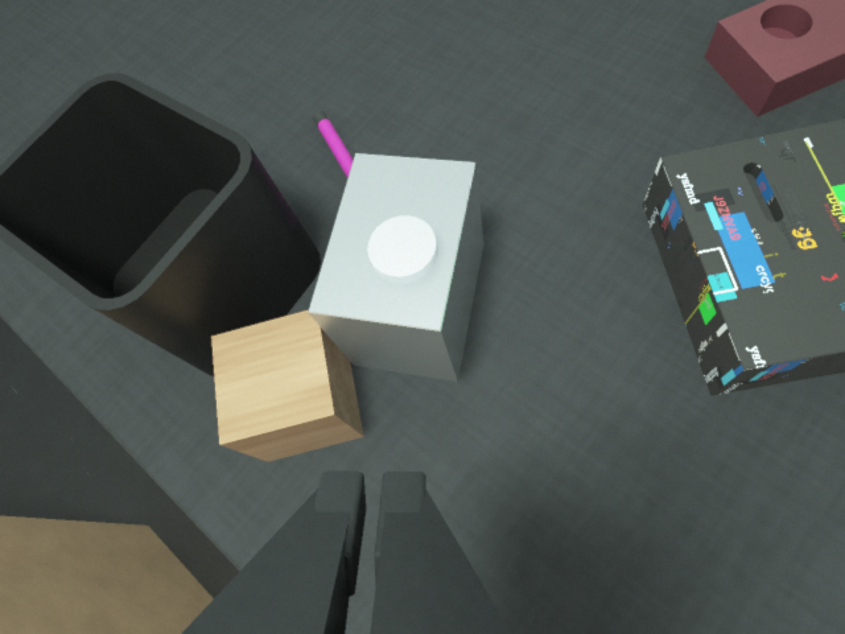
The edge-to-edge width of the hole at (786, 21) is 25 mm.
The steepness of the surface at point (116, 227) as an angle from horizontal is 90°.
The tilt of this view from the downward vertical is 24°.
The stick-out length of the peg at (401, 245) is 7 mm.
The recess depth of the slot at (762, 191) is 8 mm.
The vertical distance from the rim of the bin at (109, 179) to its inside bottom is 87 mm.
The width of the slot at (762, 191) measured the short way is 8 mm.
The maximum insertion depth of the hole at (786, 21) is 15 mm.
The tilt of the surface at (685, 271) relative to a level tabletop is 90°.
